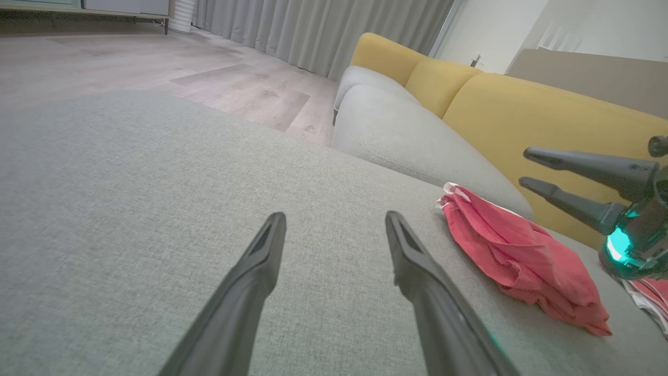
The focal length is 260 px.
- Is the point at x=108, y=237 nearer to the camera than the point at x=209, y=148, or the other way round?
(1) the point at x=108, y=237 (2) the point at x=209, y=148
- 1
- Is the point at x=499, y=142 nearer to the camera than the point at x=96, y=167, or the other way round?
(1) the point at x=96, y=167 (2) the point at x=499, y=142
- 1
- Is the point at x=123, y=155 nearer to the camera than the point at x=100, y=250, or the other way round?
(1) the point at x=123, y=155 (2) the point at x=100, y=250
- 2
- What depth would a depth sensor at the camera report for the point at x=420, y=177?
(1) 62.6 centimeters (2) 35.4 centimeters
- 1
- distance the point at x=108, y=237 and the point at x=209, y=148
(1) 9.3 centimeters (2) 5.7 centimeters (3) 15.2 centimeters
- 3
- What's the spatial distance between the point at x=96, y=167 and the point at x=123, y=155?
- 2.7 centimeters
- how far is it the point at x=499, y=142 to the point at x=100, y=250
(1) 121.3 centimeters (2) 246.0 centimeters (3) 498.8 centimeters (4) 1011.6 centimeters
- 1
